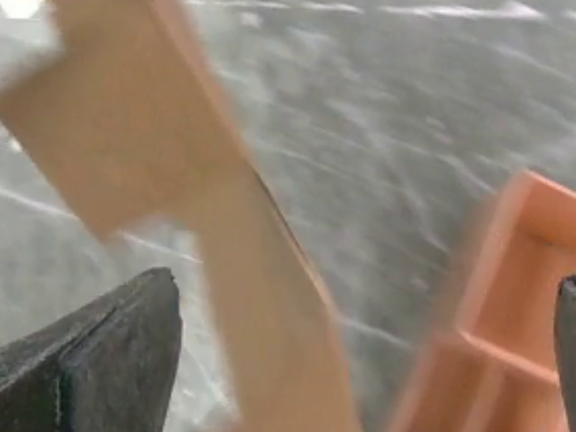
[request] Is point (485, 62) or point (33, 408) the nearer one?
[reply] point (33, 408)
[request] Is point (479, 3) less than 20 centimetres from the camera?
[reply] no
[request] Tell me the distance between the camera and point (326, 263). Report lengths in cm. Roughly is fine. Just the number.
[reply] 44
[request] If I'm looking through this camera, how far away is point (406, 347)? Report lengths in cm. Roughly is fine. Just the number.
[reply] 43
